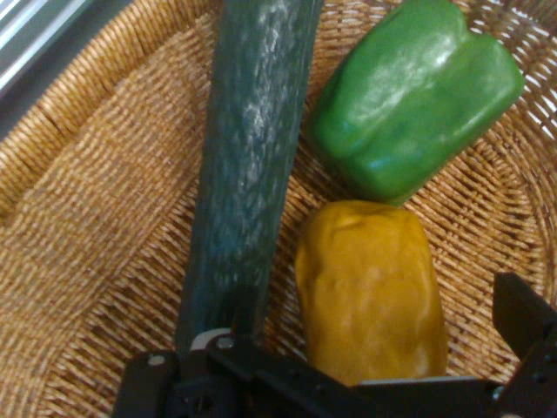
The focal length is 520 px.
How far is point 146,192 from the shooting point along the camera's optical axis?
252mm

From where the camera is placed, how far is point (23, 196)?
0.711ft

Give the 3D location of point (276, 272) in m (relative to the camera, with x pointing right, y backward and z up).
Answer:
(-0.001, -0.249, -0.030)

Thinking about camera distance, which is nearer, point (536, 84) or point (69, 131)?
point (69, 131)

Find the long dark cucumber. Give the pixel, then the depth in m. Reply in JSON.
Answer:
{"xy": [248, 165], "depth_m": 0.188}

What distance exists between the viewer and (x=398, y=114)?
0.208 m

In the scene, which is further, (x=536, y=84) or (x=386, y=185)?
(x=536, y=84)

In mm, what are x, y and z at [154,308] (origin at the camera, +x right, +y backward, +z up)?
(-58, -246, -47)

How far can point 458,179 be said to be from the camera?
0.257 meters

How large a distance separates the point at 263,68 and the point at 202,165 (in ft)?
0.138

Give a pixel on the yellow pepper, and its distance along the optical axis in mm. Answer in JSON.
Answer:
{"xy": [369, 288], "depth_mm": 191}

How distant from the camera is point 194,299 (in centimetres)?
19.0

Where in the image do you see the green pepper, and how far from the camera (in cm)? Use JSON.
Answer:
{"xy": [408, 96], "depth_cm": 20.8}

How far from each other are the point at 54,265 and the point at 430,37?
0.613 feet

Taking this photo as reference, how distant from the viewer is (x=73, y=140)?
8.76 inches

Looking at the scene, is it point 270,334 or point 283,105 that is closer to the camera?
point 283,105

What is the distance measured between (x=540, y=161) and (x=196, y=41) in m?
0.172

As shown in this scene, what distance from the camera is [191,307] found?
0.191 meters

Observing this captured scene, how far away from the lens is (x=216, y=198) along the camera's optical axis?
18.9 cm

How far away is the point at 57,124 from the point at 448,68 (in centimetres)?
15.6
